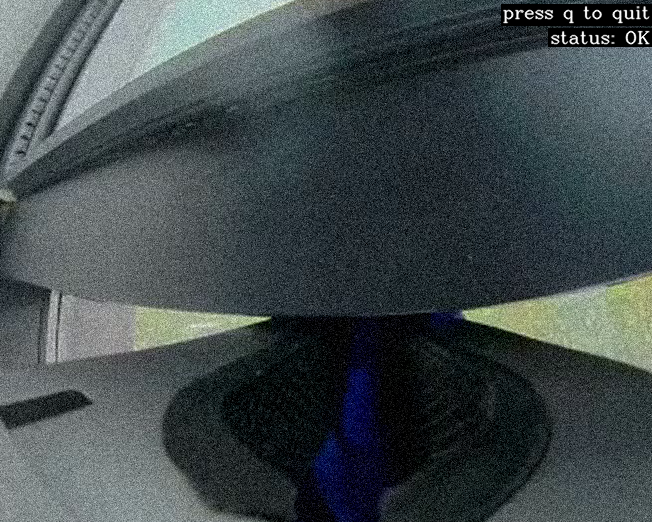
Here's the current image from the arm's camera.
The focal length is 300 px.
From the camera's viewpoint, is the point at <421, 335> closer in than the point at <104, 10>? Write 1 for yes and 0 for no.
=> 1
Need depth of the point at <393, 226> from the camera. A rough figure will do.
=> ~9 centimeters
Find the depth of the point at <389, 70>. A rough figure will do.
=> ~9 centimeters
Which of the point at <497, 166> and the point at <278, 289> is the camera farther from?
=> the point at <278, 289>
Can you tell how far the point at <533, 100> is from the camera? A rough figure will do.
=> ~7 centimeters
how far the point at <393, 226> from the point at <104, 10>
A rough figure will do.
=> ~46 centimeters
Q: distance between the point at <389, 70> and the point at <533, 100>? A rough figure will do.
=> ~5 centimeters
